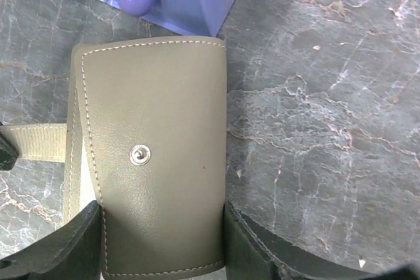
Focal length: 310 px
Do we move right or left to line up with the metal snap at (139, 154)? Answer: Left
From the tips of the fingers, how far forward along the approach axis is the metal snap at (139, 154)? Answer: About 0.6 cm
